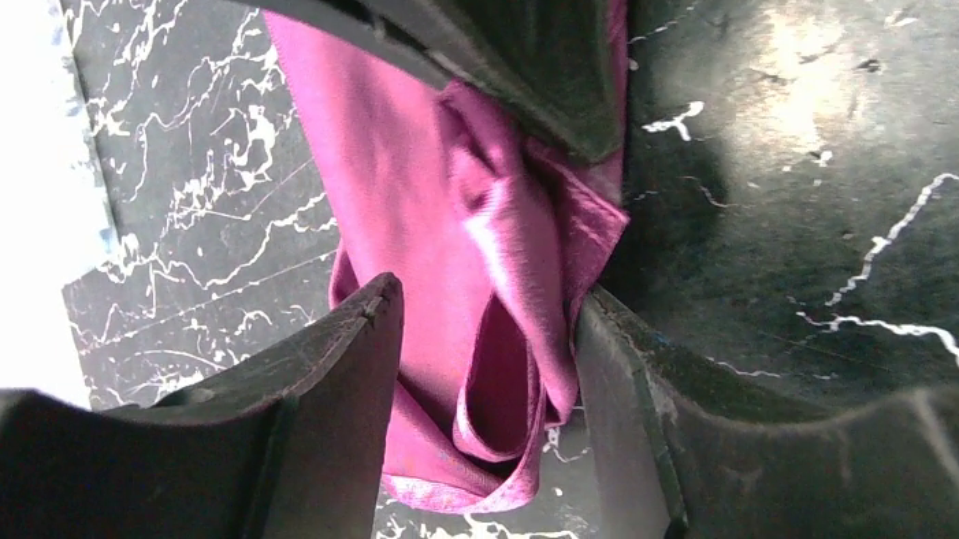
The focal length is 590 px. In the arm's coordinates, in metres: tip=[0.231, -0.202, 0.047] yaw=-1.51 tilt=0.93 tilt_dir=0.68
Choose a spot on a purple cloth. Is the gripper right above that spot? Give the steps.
Purple cloth: pixel (491, 320)
Spot straight below the gripper: (563, 258)
Gap right in the image ≈ -0.013 m
Gap up in the image ≈ -0.017 m
Image right, in the arm's axes = (cos(yaw), sin(yaw)) = (cos(-1.51), sin(-1.51)) = (0.061, -0.998)
Image up, in the arm's axes = (-sin(yaw), cos(yaw)) = (0.998, 0.061)
Move = gap right × image right + gap up × image up = -0.013 × (0.061, -0.998) + (-0.017) × (0.998, 0.061) = (-0.018, 0.012) m
Goal = tip + move = (0.231, -0.202) + (-0.018, 0.012) = (0.213, -0.190) m
Length of the move = √((-0.018)² + 0.012²) = 0.022 m
Lined up (within 0.02 m)? 0.022 ≥ 0.02, so no
